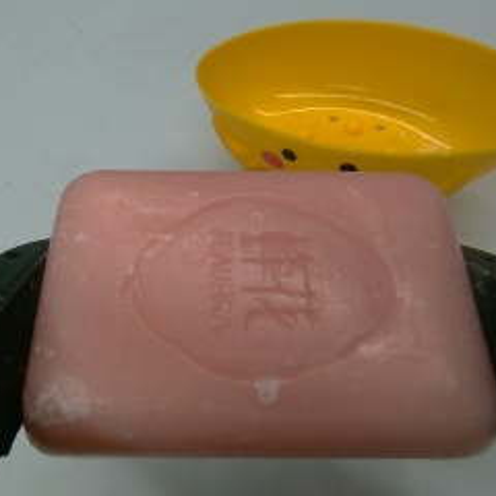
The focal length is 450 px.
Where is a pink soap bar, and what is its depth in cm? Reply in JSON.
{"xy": [259, 325], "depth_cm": 7.2}
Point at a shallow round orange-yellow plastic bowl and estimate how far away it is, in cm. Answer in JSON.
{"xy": [339, 96], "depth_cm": 19.8}
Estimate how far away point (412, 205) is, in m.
0.082
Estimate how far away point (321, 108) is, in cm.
20.0
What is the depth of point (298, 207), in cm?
8.2
